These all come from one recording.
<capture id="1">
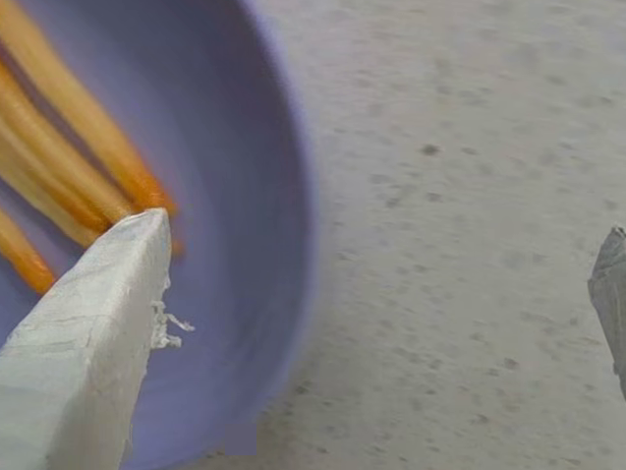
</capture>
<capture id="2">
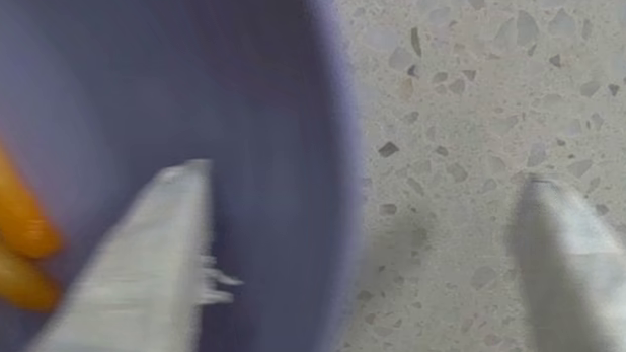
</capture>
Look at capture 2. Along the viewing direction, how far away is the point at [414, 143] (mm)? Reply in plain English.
In camera coordinates, the point at [414, 143] has a depth of 131 millimeters.
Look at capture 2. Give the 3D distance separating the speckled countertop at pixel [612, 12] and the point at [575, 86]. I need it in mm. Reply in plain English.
The distance from the speckled countertop at pixel [612, 12] to the point at [575, 86] is 14 millimeters.
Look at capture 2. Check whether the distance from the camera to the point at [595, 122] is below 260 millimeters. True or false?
true
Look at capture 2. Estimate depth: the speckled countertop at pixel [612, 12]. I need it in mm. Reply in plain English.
The z-distance from the camera to the speckled countertop at pixel [612, 12] is 123 millimeters.
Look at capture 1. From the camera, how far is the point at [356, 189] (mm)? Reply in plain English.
The picture puts the point at [356, 189] at a depth of 183 millimeters.
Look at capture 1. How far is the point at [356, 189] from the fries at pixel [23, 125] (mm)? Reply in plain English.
A straight line from the point at [356, 189] to the fries at pixel [23, 125] would be 102 millimeters long.
